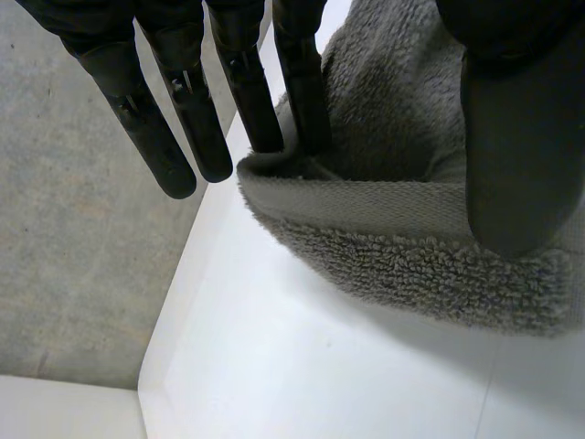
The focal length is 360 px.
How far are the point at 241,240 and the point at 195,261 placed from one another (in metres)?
0.16

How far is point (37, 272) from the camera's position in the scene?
51.3 centimetres

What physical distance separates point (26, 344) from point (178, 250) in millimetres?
249

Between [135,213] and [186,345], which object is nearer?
[186,345]

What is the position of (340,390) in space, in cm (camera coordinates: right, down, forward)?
(2.6, 9.2, 19.4)

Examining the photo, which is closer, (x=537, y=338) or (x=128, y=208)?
(x=537, y=338)

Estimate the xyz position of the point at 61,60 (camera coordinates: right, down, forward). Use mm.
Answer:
(-336, -234, 515)

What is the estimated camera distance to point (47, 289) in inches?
20.50

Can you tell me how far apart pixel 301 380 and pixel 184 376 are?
0.741ft

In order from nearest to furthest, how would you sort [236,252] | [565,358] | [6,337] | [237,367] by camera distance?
[565,358]
[237,367]
[236,252]
[6,337]

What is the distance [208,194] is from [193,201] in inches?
1.46

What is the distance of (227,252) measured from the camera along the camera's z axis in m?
0.41

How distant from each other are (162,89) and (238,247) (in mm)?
345

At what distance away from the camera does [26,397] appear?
1.508ft

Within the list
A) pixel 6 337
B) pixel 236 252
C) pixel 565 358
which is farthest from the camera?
pixel 6 337

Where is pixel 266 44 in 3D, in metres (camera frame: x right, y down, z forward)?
(-0.048, -0.315, 0.631)

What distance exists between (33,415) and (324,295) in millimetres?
430

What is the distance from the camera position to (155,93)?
578 mm

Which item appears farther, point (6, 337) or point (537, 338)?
point (6, 337)

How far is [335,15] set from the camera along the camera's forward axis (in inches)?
15.91

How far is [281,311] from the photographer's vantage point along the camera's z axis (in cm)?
27.0

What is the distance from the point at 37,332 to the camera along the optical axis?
0.52m

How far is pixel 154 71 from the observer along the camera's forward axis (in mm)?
574
